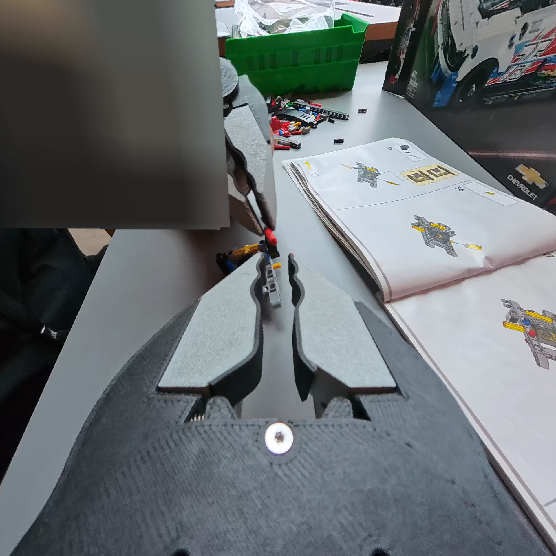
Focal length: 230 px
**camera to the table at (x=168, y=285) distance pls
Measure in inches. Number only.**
8.9

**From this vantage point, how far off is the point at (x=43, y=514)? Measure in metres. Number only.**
0.042

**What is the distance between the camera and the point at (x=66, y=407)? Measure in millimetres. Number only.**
166

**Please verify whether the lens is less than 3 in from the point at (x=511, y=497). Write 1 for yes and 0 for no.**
0

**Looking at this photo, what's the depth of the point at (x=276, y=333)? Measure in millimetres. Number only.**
188

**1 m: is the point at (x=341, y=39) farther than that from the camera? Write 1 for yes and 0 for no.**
0

